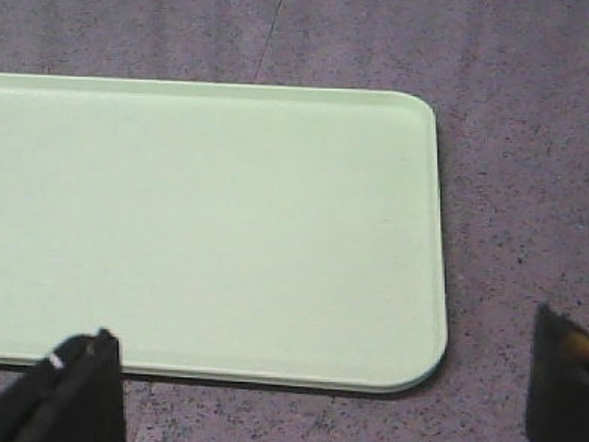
teleop check: sideways distance from claw to the light green tray at (248, 230)? -> Left by 0.040 metres
Estimate how much forward motion is left before the fingertips come level with the light green tray at (248, 230). -> ~0.306 metres
